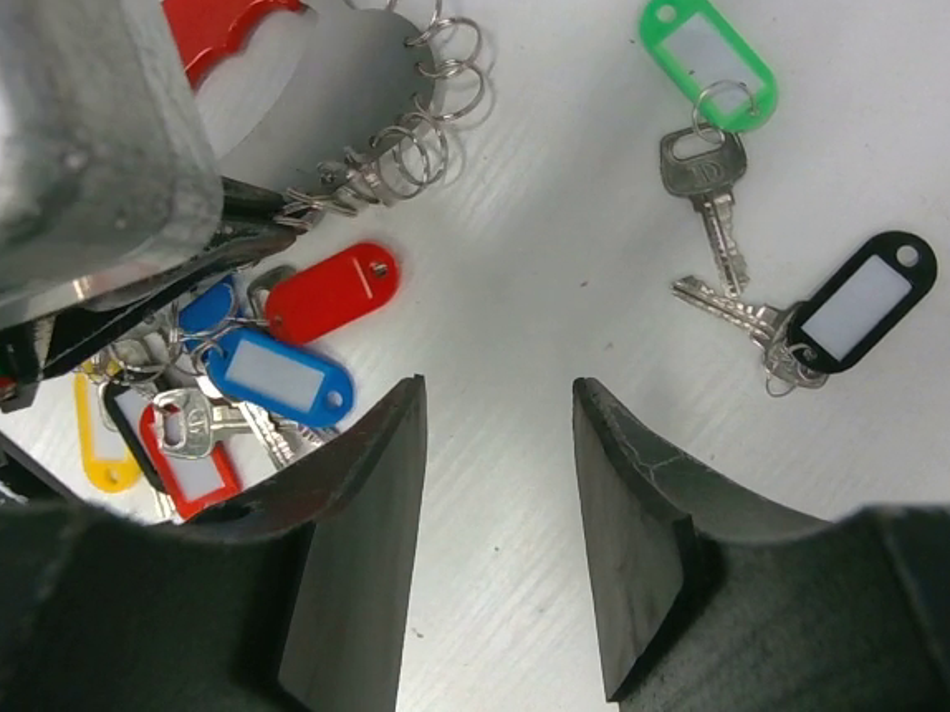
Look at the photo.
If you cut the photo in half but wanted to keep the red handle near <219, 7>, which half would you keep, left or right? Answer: Left
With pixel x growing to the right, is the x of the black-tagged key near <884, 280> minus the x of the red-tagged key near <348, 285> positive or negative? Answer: Positive
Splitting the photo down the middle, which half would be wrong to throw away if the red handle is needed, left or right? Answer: Left
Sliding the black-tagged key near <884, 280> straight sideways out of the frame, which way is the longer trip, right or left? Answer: Left
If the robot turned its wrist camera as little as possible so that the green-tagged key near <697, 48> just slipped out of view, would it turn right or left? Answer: Left
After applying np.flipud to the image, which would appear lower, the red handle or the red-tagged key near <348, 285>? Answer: The red handle
